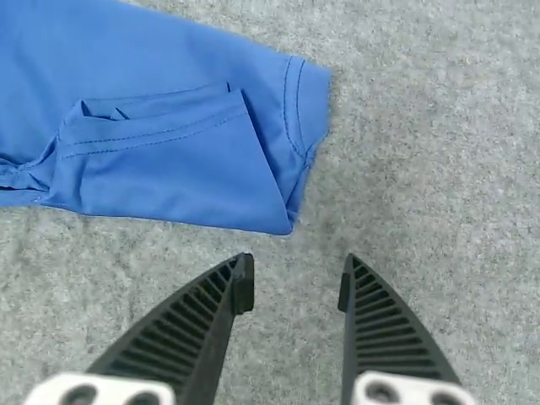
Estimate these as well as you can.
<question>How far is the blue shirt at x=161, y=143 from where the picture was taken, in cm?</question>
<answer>21.9</answer>
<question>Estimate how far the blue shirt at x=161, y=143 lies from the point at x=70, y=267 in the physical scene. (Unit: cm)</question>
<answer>8.7</answer>
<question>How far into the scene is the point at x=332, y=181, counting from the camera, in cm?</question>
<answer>25.5</answer>
